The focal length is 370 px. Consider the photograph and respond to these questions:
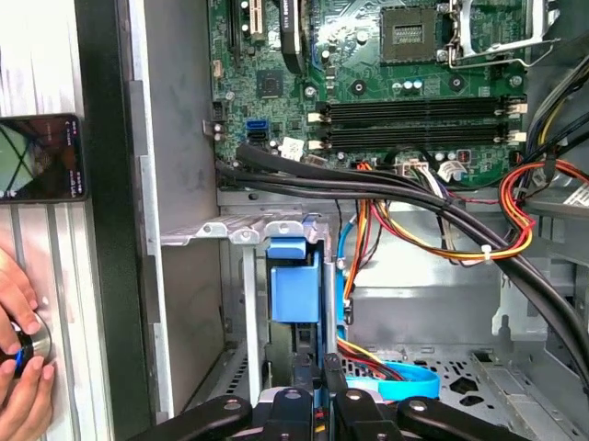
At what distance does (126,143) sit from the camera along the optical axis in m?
0.153

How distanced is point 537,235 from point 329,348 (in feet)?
0.645

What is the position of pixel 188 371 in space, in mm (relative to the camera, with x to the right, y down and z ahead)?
(-70, 97, 239)

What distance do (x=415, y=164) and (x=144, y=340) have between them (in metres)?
0.215

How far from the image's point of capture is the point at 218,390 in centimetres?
24.6

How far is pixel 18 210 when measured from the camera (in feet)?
1.169

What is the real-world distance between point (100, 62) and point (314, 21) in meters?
0.189

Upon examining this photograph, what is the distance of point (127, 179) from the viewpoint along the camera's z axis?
15.5 cm

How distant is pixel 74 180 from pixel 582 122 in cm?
41.7

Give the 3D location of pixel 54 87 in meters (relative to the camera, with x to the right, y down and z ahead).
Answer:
(-0.223, -0.127, 0.335)

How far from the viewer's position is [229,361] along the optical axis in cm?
29.3

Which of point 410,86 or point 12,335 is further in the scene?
point 12,335

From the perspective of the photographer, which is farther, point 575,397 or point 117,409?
point 575,397

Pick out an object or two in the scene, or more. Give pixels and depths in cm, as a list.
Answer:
- phone (41, 156): 33.2 cm

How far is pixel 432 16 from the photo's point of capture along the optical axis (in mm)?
275

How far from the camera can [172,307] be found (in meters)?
0.226

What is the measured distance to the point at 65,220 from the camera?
351 mm

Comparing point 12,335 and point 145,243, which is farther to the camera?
point 12,335
